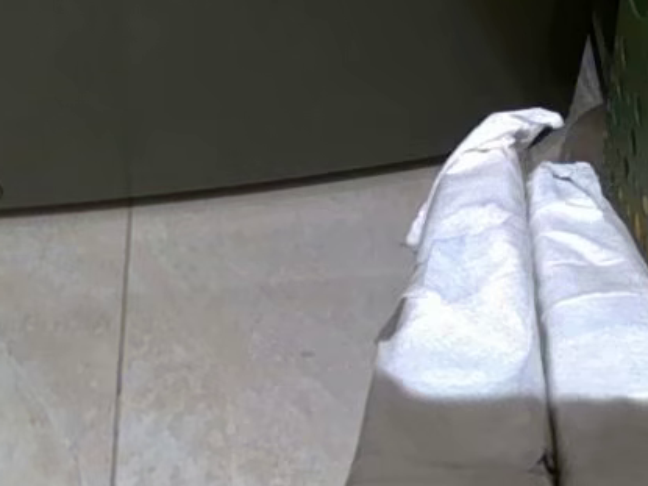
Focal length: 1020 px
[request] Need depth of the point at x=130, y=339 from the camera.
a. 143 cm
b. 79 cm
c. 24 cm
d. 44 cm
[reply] b
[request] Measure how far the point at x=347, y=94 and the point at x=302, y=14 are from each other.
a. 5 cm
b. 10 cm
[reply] b
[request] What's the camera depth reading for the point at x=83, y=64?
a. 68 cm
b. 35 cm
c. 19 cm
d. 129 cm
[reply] a
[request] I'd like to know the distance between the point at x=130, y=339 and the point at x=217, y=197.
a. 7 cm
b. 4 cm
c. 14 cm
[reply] c
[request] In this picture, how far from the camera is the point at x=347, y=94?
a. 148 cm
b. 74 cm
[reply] b
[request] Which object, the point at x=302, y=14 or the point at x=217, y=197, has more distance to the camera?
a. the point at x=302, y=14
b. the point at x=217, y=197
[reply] b
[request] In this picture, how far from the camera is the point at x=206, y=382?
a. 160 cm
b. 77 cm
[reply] b
